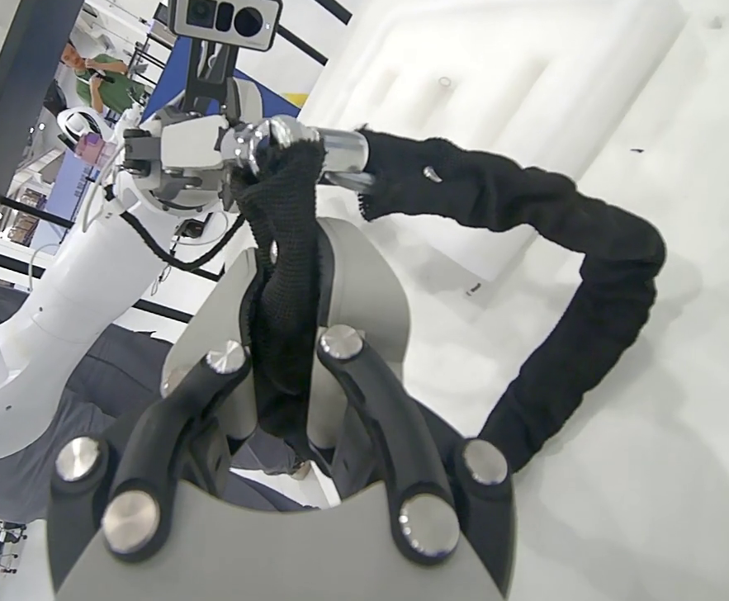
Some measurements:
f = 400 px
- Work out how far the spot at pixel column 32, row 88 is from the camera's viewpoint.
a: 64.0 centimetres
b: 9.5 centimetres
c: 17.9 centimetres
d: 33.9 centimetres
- a
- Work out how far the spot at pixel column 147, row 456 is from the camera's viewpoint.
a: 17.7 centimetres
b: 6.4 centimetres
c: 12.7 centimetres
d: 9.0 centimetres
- b
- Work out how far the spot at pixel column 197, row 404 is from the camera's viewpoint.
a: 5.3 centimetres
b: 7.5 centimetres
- b
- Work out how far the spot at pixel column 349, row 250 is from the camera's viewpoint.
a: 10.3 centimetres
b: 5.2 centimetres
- a
